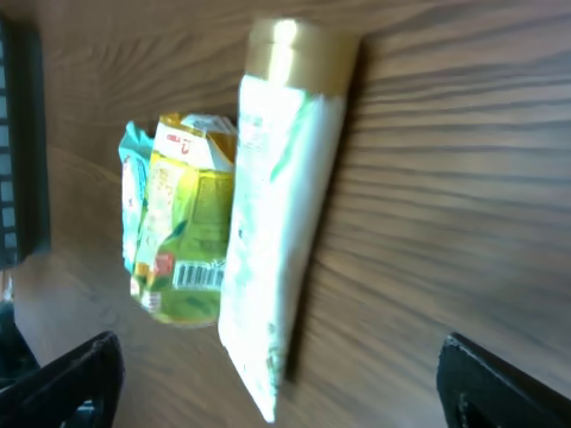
Kindly provide the distance between the spot at pixel 444,233 and the spot at pixel 170,45.
A: 24.5 cm
B: 14.0 cm
A

Estimate the camera's range to the spot at pixel 444,233.
A: 8.1 cm
B: 34.8 cm
C: 3.9 cm
D: 16.8 cm
D

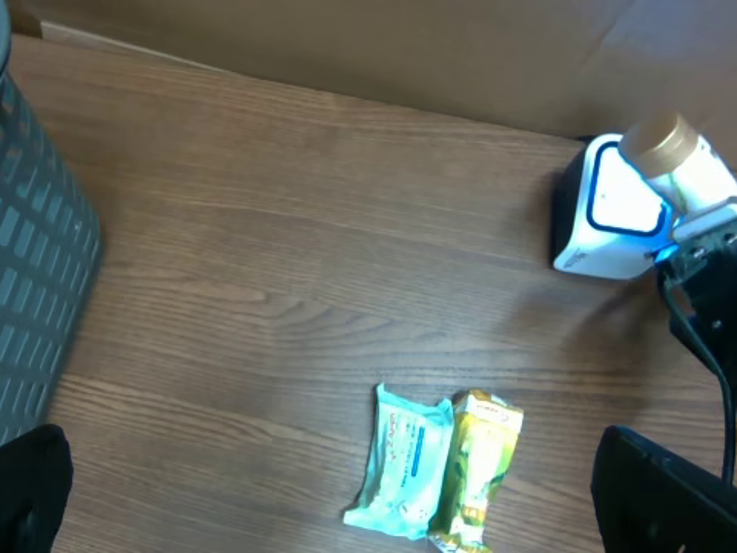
Kindly provide the distance between the spot at pixel 501,249 and the spot at pixel 226,480.
A: 20.0 cm
B: 36.1 cm
B

Estimate the camera's range to the spot at pixel 501,249.
A: 54.7 cm
B: 18.4 cm
C: 31.7 cm
A

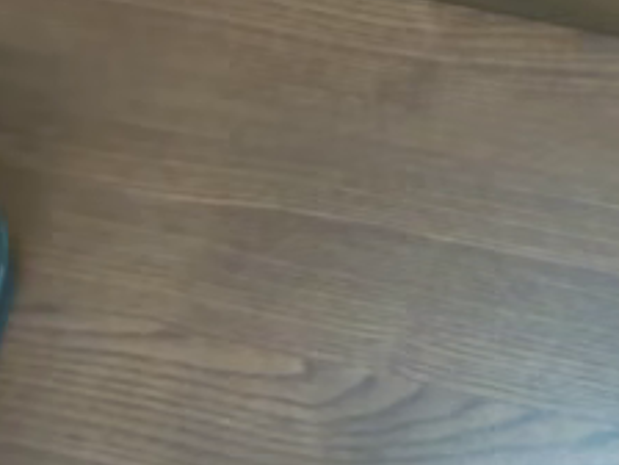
Kindly provide the distance between the spot at pixel 203,416 and the spot at pixel 70,184.
A: 11.2 cm
B: 17.1 cm
B

Estimate the camera's range to the spot at pixel 70,184.
A: 57.4 cm
B: 120.2 cm
A

